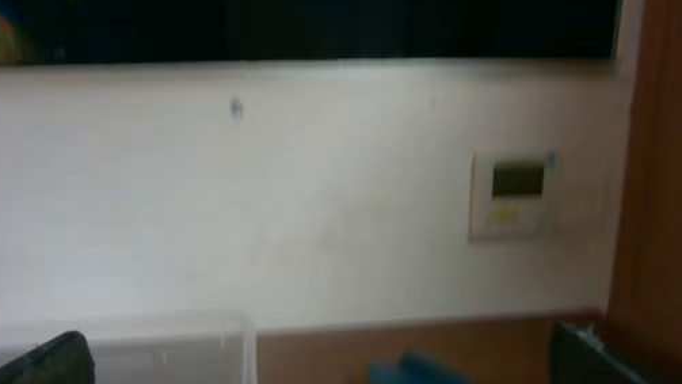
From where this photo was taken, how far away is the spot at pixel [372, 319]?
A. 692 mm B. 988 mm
A. 692 mm
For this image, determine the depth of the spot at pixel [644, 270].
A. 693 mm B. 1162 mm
A. 693 mm
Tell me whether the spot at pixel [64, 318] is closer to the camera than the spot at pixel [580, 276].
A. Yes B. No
A. Yes
